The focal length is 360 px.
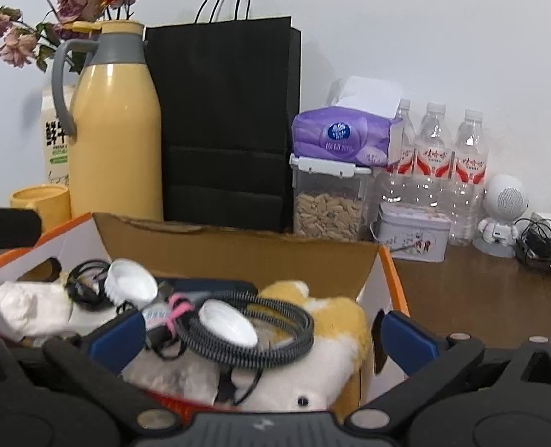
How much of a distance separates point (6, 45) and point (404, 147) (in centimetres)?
67.2

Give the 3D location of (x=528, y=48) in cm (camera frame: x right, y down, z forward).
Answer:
(44.5, -30.7, 46.7)

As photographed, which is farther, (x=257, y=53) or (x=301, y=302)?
(x=257, y=53)

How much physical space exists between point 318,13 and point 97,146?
41.3cm

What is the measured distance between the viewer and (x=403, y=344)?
0.373 feet

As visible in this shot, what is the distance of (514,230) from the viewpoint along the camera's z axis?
0.529m

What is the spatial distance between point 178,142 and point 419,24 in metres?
0.444

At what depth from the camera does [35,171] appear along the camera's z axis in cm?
76.8

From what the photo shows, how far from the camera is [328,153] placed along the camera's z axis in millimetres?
476

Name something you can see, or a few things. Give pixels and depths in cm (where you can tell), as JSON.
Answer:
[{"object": "brown bench", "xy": [509, 314], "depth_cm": 35.3}, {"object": "yellow-and-white plush", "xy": [332, 328], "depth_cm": 23.5}, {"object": "black paper bag", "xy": [225, 118], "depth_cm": 52.2}, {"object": "yellow thermos", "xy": [115, 128], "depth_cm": 41.8}, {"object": "milk carton", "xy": [56, 148], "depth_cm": 52.3}, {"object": "coiled braided cable", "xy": [264, 338]}]

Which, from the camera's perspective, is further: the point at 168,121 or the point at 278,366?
the point at 168,121

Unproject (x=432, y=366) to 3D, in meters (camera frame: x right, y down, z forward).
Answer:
(0.036, 0.033, 0.073)

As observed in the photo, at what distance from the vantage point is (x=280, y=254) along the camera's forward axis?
1.192 feet

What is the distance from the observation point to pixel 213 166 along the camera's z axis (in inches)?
21.46

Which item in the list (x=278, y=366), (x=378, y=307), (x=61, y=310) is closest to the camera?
(x=278, y=366)

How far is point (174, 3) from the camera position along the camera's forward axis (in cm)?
58.0

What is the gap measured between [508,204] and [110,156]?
59.3 centimetres

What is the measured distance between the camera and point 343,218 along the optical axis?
496 millimetres
